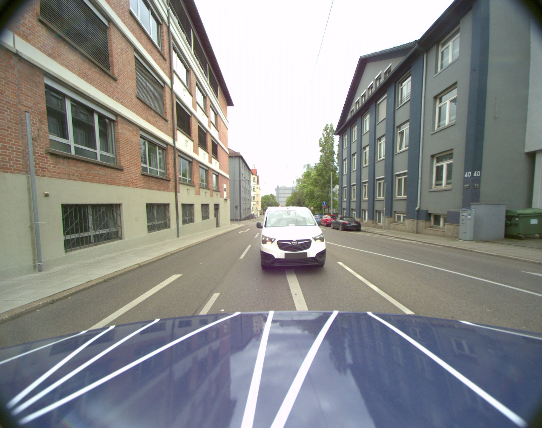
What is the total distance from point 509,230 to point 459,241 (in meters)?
1.98

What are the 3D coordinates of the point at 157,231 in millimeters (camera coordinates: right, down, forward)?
(-6592, 905, 10998)

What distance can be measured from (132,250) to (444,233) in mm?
16945

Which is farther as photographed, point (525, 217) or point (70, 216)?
point (525, 217)

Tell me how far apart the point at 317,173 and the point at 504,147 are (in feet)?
124

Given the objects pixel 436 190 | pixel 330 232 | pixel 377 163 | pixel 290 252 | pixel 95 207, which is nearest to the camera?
pixel 290 252

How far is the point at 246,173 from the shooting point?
158ft

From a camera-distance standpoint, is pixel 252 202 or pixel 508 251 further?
pixel 252 202

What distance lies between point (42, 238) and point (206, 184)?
47.3 feet

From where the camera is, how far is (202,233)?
650 inches

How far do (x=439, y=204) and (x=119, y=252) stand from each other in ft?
57.5

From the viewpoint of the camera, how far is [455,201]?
10.9m

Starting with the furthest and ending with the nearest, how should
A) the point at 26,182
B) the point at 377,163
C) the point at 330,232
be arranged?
the point at 377,163
the point at 330,232
the point at 26,182

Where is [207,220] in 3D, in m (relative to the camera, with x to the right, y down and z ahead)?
(-6.49, 0.44, 19.01)

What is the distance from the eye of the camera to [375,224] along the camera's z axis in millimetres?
19458

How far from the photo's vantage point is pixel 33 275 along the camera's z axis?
5.13 m

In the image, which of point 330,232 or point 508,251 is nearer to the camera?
point 508,251

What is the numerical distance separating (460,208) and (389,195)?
250 inches

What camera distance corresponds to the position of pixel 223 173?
2531cm

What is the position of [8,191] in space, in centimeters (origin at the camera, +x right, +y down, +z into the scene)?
(-646, -61, 467)

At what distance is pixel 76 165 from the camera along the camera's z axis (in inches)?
251

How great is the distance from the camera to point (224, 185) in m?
25.9

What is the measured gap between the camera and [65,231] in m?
6.15
